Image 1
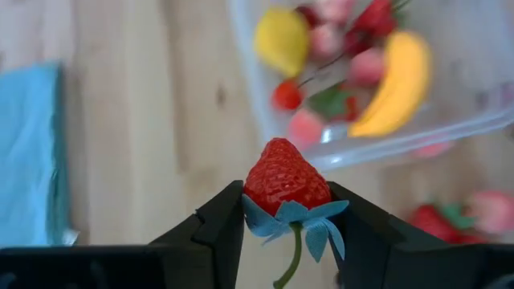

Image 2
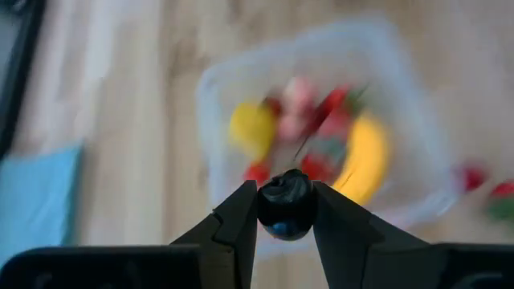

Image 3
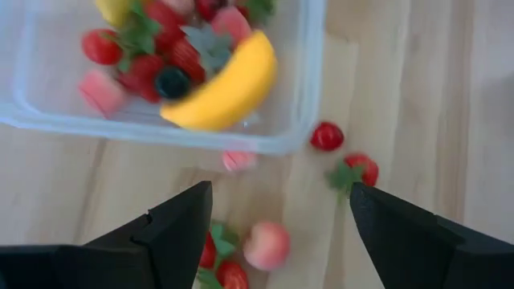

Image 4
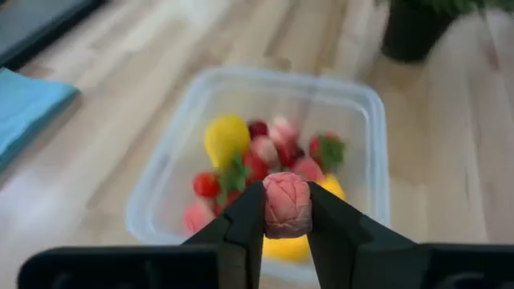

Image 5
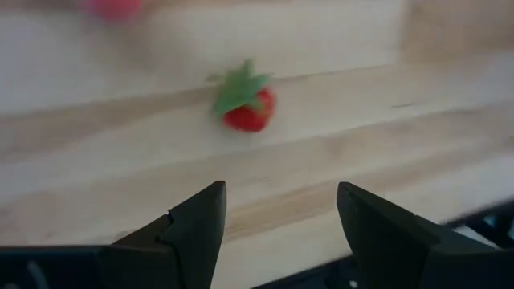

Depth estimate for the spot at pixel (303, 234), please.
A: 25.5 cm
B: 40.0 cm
A: 25.5 cm
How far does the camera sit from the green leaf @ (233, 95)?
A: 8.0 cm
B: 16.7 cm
B: 16.7 cm
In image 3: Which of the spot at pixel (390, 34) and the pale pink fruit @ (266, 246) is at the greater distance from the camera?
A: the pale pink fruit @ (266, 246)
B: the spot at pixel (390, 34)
B: the spot at pixel (390, 34)
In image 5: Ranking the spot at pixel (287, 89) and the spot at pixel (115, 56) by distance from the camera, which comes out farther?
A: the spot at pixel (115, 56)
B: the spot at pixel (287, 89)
B: the spot at pixel (287, 89)
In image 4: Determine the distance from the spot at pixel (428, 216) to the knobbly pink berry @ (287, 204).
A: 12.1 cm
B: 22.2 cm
B: 22.2 cm
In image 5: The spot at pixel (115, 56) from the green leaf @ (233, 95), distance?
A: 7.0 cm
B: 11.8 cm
A: 7.0 cm
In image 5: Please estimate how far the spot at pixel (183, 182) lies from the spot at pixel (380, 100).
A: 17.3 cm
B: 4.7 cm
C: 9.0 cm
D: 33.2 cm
A: 17.3 cm
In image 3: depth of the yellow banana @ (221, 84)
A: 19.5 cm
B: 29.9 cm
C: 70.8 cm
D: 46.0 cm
A: 19.5 cm
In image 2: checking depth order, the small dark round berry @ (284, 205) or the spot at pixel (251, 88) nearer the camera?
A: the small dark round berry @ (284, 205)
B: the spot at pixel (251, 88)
A: the small dark round berry @ (284, 205)
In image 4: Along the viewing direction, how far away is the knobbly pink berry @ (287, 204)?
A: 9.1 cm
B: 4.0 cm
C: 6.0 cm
A: 9.1 cm
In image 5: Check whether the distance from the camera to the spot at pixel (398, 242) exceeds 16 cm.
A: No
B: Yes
A: No
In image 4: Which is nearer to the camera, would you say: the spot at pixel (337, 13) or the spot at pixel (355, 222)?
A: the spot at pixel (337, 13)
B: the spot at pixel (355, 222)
B: the spot at pixel (355, 222)
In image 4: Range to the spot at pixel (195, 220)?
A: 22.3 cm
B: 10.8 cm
A: 22.3 cm
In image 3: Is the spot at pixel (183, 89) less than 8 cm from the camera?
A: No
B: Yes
A: No
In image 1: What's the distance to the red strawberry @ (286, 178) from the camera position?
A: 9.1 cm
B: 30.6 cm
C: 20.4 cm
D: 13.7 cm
A: 9.1 cm
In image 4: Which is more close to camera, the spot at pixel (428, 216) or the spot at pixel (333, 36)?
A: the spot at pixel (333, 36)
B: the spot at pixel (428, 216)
B: the spot at pixel (428, 216)
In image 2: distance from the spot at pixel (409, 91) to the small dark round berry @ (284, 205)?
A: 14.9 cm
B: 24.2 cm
B: 24.2 cm
